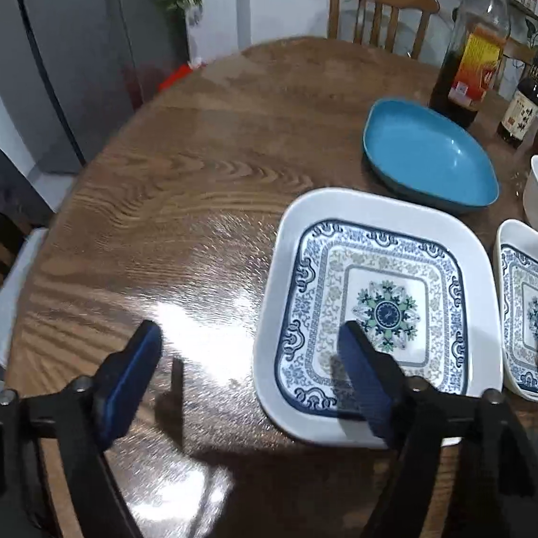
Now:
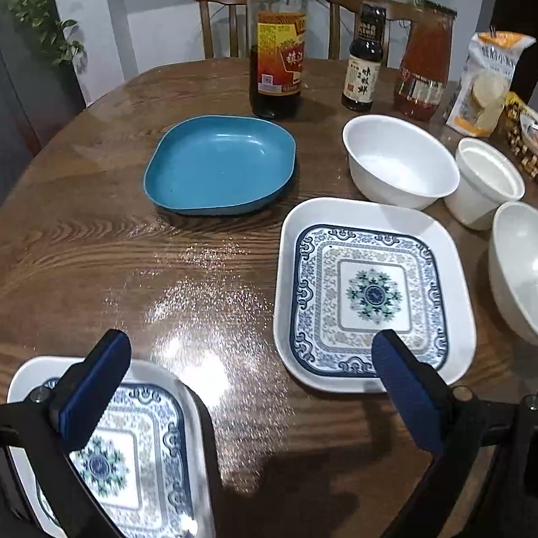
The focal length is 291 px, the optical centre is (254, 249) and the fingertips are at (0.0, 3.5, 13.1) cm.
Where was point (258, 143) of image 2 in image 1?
[456, 148]
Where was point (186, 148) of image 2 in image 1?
[389, 126]
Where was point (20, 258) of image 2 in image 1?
[164, 187]
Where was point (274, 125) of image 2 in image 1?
[470, 137]
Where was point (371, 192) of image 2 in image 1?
out of view
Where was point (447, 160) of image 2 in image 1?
out of view
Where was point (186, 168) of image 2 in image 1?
[393, 147]
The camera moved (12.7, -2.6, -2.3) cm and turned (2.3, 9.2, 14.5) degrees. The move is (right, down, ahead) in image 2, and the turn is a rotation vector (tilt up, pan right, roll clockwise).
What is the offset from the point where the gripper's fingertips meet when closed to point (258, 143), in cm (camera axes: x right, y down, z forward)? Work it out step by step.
Same point in image 1: (456, 148)
Lens distortion: too large to triangulate
Estimated depth ≈ 28.8 cm
Right of the camera ≈ 0.4 cm
Down from the camera ≈ -11.0 cm
Offset = (right, down, depth) − fingertips = (0.4, -11.0, 28.8) − (0.0, 3.5, 13.1) = (0.4, -14.5, 15.7) cm
Would closing now pinch that exact spot? no
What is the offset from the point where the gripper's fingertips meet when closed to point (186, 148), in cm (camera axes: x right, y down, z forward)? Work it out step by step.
Same point in image 1: (389, 126)
Lens distortion: too large to triangulate
Estimated depth ≈ 28.2 cm
Right of the camera ≈ -7.1 cm
Down from the camera ≈ -10.4 cm
Offset = (right, down, depth) − fingertips = (-7.1, -10.4, 28.2) − (0.0, 3.5, 13.1) = (-7.1, -13.9, 15.1) cm
Would closing now pinch that exact spot? no
